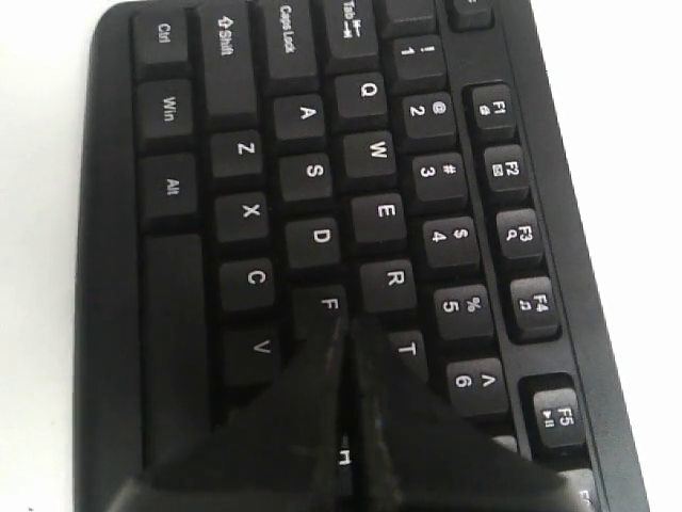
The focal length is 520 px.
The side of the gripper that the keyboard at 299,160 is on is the left.
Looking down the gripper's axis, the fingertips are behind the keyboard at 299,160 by 4.7 centimetres.
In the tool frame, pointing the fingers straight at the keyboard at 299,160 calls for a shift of 1.2 centimetres to the left and 4.1 centimetres up.
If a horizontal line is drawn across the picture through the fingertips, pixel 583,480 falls below it.
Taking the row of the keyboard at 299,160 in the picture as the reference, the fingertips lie below it.
